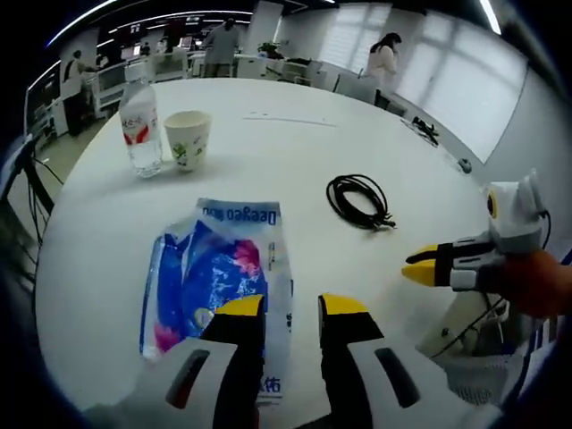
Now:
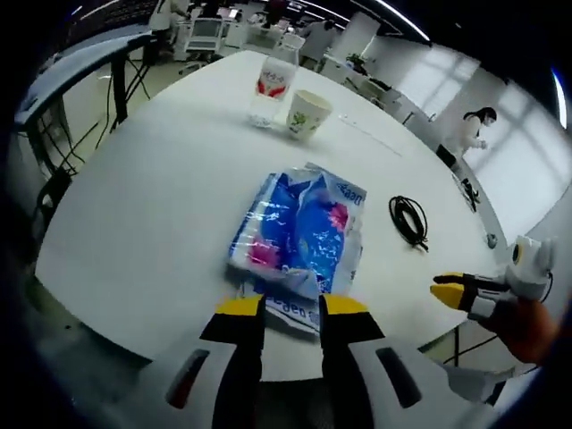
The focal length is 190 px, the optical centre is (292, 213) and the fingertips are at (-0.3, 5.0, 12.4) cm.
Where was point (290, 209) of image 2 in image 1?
[177, 278]
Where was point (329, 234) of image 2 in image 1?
[241, 283]
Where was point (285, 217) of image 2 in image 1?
[174, 291]
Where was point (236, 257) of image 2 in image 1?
[147, 355]
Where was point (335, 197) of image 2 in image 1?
[236, 232]
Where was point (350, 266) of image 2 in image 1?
[284, 309]
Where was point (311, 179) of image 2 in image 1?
[191, 230]
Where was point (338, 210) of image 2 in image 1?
[244, 247]
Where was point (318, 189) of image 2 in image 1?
[204, 236]
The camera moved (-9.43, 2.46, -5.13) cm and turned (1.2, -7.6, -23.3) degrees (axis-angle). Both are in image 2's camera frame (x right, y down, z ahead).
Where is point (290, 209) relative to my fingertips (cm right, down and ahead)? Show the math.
Same point in image 1: (177, 278)
Lens distortion: too large to triangulate
Depth ≈ 20.3 cm
Right of the camera = (x - centre x) × depth / focal length = (290 - 292) × 20.3 / 190 = -0.2 cm
Down from the camera = (y - centre y) × depth / focal length = (209 - 213) × 20.3 / 190 = -0.4 cm
From the fingertips = (right, down, depth) - fingertips = (-0.2, -0.4, 20.3) - (-0.3, 5.0, 12.4) = (0.1, -5.4, 7.9) cm
Would closing now pinch that exact spot? no
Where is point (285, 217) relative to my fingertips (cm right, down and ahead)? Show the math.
Same point in image 1: (174, 291)
Lens distortion: too large to triangulate
Depth ≈ 19.4 cm
Right of the camera = (x - centre x) × depth / focal length = (285 - 292) × 19.4 / 190 = -0.7 cm
Down from the camera = (y - centre y) × depth / focal length = (217 - 213) × 19.4 / 190 = 0.4 cm
From the fingertips = (right, down, depth) - fingertips = (-0.7, 0.4, 19.4) - (-0.3, 5.0, 12.4) = (-0.4, -4.6, 7.0) cm
Would closing now pinch that exact spot? no
